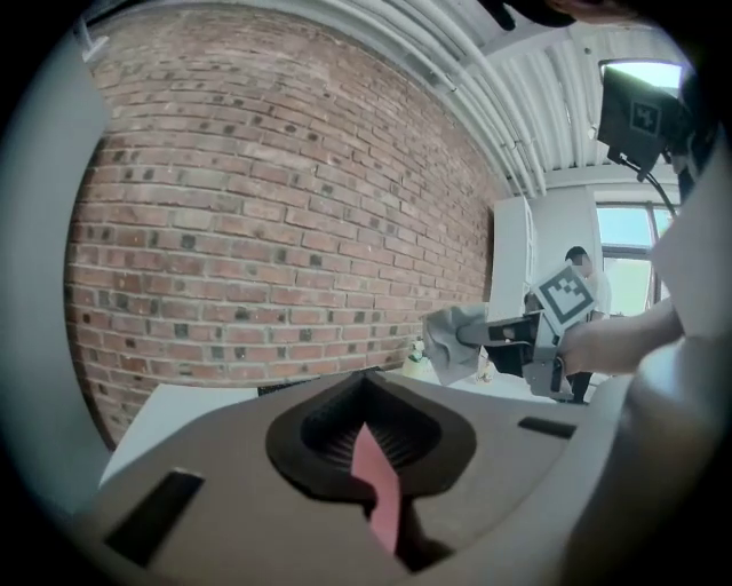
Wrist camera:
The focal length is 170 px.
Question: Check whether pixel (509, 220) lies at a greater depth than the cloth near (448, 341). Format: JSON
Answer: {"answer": true}

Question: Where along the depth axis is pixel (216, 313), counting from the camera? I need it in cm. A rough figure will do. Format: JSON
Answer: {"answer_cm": 38}

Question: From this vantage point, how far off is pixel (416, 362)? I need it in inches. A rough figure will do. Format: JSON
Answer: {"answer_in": 24}

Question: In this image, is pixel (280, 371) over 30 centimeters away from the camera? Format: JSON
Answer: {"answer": true}

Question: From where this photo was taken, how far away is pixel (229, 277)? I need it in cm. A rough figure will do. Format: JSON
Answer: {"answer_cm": 39}

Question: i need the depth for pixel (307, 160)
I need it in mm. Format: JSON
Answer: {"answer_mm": 455}

